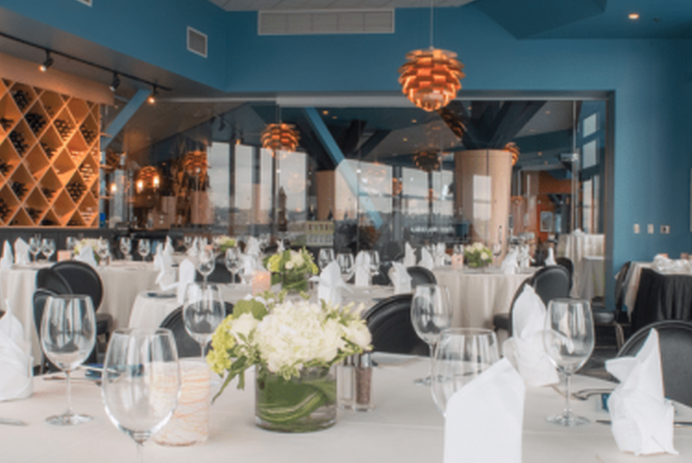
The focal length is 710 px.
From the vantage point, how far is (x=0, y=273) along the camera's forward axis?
6336mm

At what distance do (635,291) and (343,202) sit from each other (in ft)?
13.9

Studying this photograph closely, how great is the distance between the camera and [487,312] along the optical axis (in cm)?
593

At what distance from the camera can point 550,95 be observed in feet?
29.9

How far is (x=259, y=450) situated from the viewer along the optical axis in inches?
55.1

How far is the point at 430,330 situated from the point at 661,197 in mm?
7701

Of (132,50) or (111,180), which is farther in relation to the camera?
(111,180)

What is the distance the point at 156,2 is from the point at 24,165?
2.66 meters

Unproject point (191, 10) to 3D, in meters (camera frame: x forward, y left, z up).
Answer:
(8.97, 1.95, 2.80)

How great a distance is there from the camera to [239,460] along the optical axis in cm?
135

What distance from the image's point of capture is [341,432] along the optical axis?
1504 millimetres

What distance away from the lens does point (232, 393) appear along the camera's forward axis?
185 centimetres

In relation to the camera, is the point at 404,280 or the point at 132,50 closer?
the point at 404,280

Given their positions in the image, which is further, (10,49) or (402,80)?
(10,49)

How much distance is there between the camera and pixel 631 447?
1.38 metres

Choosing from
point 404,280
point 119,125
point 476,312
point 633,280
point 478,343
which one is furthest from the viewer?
point 119,125

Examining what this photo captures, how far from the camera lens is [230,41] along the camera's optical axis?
9736 mm

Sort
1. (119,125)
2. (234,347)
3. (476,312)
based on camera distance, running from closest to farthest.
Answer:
1. (234,347)
2. (476,312)
3. (119,125)

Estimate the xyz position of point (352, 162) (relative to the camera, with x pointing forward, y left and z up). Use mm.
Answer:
(10094, -98, 993)

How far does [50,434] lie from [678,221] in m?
8.46

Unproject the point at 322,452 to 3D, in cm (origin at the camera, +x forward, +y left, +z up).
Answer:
(138, 4, -41)

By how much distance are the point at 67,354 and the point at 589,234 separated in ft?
28.3

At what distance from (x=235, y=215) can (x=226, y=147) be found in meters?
0.99
